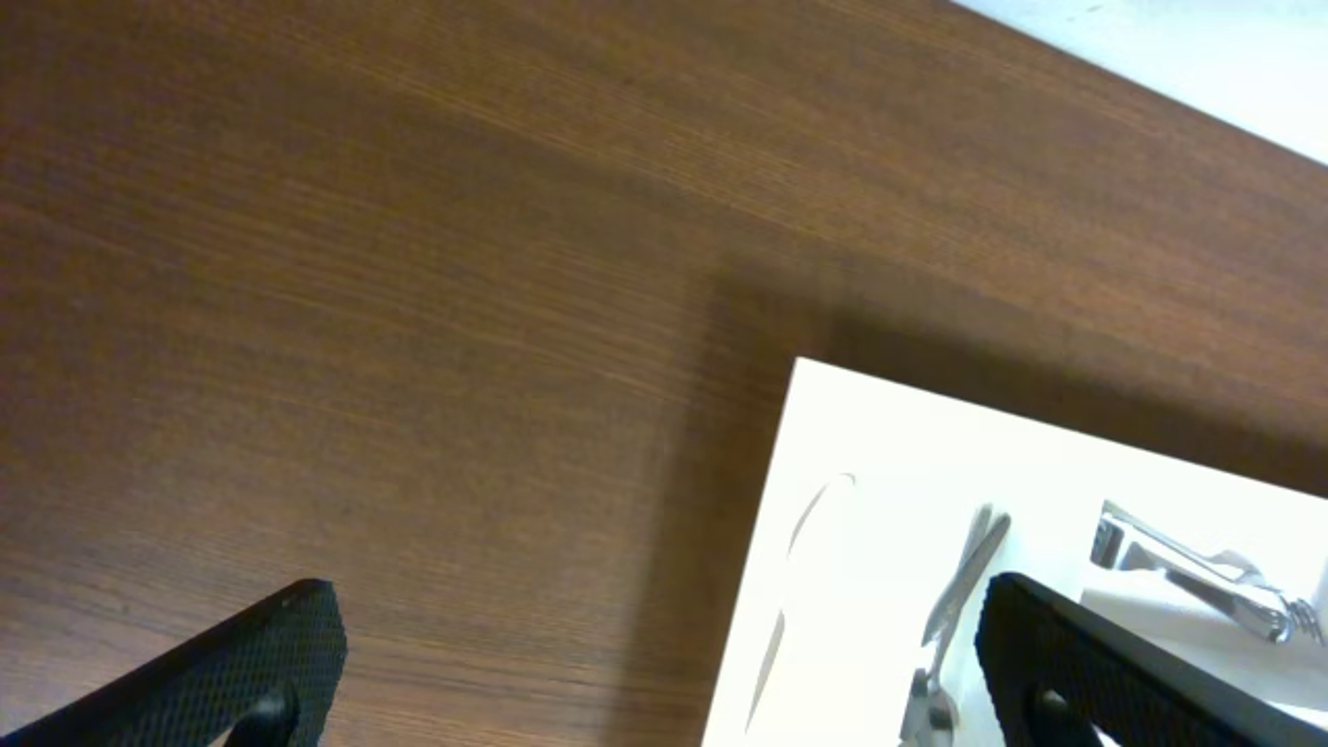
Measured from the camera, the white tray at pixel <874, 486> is 0.358 metres away.
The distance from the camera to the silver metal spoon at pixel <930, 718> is 0.370 metres.
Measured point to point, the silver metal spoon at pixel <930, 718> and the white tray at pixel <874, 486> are 0.136 metres apart.
